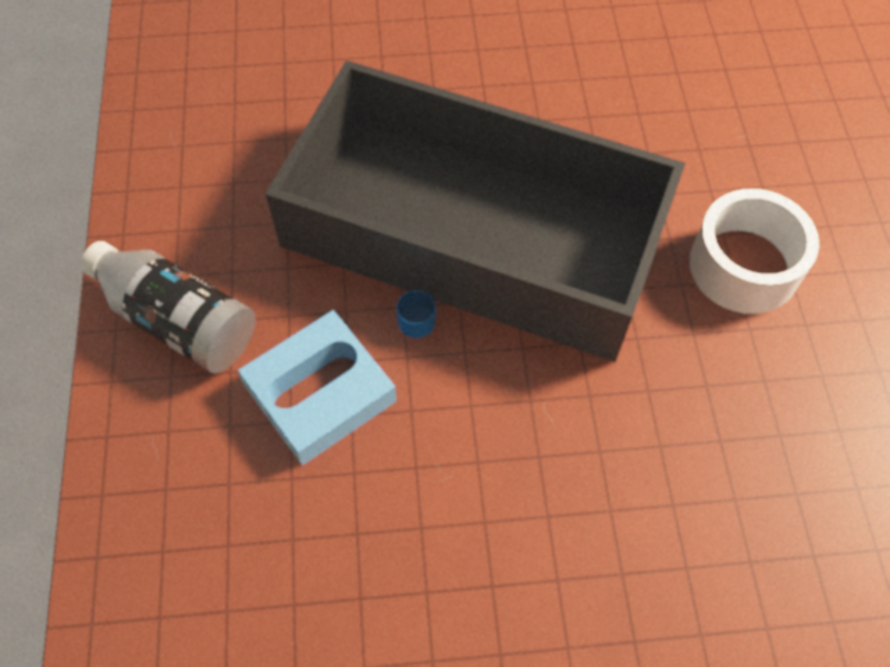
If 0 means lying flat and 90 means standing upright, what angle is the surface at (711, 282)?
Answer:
approximately 90°
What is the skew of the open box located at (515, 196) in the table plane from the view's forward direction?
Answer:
approximately 69°
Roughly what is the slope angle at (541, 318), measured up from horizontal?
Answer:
approximately 90°
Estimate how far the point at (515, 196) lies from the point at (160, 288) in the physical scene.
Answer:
approximately 31.5 cm
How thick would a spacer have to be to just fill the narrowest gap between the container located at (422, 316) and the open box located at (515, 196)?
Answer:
approximately 0.9 cm
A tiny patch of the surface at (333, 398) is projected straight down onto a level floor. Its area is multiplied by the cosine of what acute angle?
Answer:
approximately 0°
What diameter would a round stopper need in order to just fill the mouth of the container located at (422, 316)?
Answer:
approximately 3.0 cm
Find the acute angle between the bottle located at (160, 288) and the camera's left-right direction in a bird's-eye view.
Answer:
approximately 33°
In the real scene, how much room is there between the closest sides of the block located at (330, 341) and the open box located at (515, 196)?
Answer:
approximately 5.4 cm
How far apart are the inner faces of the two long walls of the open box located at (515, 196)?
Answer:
approximately 14.0 cm
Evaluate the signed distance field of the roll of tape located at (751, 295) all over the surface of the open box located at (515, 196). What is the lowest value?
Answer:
approximately 3.0 cm
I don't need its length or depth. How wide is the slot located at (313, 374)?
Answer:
approximately 2.9 cm
